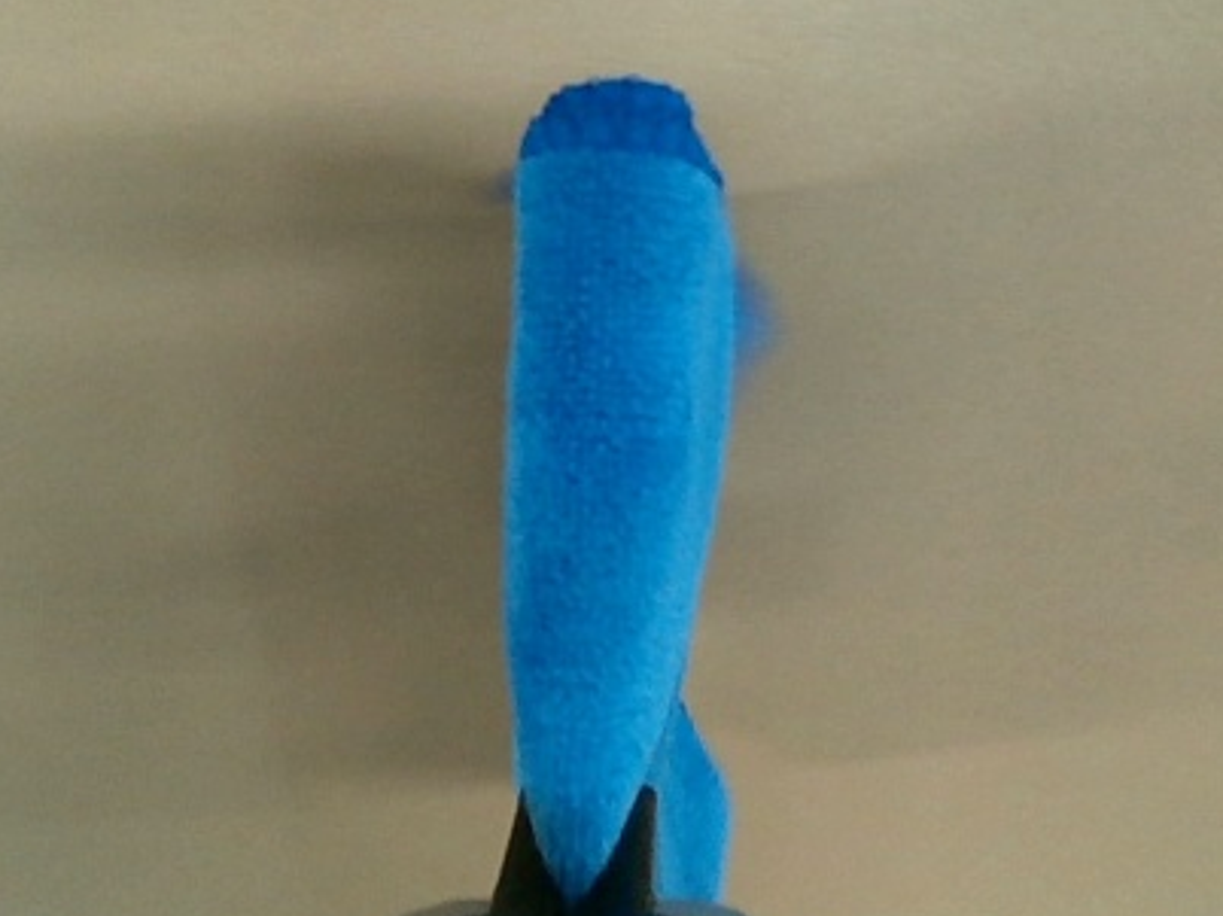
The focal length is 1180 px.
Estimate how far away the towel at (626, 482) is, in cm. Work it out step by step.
Actual span: about 10.0 cm
Edge pixels: (616, 848), (639, 79)
Span in the image = sqrt((639 - 616)^2 + (848 - 79)^2) = 769 px
Depth = focal length * actual span / span in the image = 1180 * 10.0 / 769 = 15.3 cm
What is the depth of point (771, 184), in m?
0.253
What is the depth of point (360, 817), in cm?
30.3
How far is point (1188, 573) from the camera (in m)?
0.286
